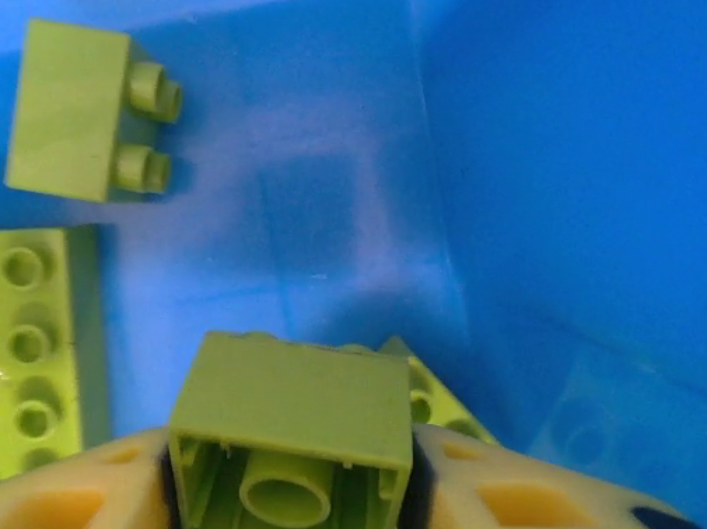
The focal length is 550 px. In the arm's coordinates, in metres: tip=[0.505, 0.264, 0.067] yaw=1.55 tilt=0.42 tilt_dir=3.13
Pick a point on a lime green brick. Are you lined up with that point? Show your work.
Lime green brick: at (290, 434)
Where the gripper would land: (289, 454)
Gap right in the image ≈ 0.001 m
Gap up in the image ≈ 0.011 m
Image right, in the arm's axes = (cos(yaw), sin(yaw)) = (cos(1.55), sin(1.55)) = (0.021, 1.000)
Image up, in the arm's axes = (-sin(yaw), cos(yaw)) = (-1.000, 0.021)
Move = gap right * image right + gap up * image up = 0.001 * (0.021, 1.000) + 0.011 * (-1.000, 0.021) = (-0.011, 0.001) m
Goal = tip + move = (0.505, 0.264) + (-0.011, 0.001) = (0.494, 0.265) m
Distance to move = sqrt((-0.011)^2 + 0.001^2) = 0.011 m
Lined up (within 0.02 m)? 0.011 < 0.02, so yes
